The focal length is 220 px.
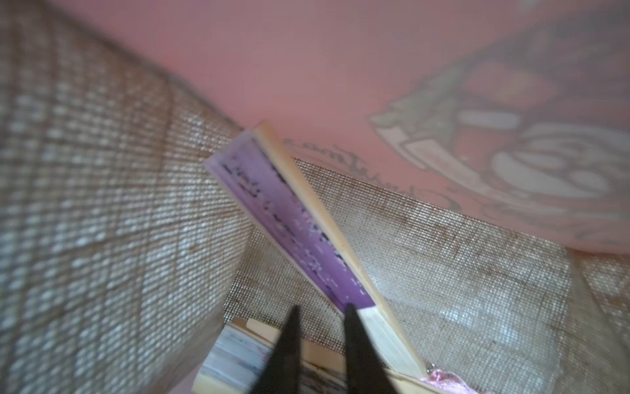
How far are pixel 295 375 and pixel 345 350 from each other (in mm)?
18

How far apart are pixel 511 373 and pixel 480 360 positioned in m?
0.02

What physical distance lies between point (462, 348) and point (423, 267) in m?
0.06

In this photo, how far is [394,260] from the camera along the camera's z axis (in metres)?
0.19

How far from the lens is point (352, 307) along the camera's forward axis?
0.09 metres

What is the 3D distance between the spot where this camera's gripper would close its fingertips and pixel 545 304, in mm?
189

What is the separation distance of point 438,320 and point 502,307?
0.160 ft

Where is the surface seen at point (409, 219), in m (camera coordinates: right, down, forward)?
(0.079, 0.021, 0.189)

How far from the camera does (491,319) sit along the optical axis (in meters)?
0.17

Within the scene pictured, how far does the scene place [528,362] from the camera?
16.3 centimetres

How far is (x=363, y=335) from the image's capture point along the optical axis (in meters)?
0.08

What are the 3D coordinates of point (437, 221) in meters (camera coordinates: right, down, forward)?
(0.100, 0.021, 0.186)

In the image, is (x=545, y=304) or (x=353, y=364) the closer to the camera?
(x=353, y=364)

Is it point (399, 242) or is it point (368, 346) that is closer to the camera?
point (368, 346)

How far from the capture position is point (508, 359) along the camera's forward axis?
16.6cm

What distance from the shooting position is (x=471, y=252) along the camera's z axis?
18.1 cm

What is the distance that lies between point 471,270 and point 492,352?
0.06 metres

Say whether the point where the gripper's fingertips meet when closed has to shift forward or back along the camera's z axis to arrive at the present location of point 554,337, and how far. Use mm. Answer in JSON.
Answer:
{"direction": "forward", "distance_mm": 66}

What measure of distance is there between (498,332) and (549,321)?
3.5cm

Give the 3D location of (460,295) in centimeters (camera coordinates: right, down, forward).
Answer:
(11.7, 7.7, 18.0)

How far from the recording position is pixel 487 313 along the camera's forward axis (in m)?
0.17

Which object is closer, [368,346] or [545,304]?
[368,346]

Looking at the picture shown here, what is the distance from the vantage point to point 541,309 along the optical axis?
6.59 inches

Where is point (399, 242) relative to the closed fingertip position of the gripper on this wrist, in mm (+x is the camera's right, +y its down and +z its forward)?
(70, -12, 96)
